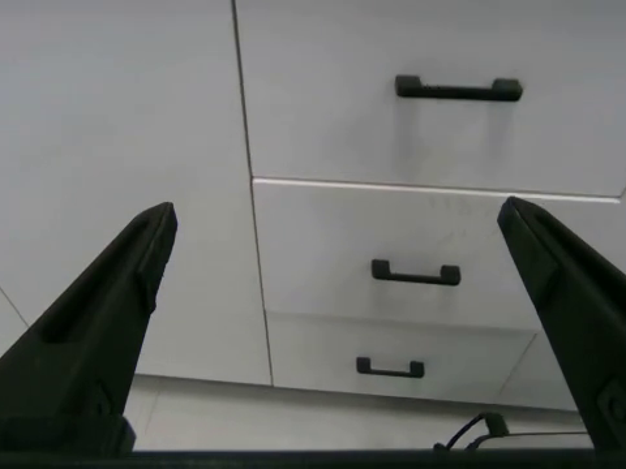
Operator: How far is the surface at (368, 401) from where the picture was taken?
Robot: 784 mm
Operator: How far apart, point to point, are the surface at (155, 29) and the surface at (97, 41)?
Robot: 55 mm
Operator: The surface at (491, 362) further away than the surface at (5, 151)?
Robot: yes
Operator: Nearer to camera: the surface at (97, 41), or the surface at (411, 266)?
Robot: the surface at (97, 41)
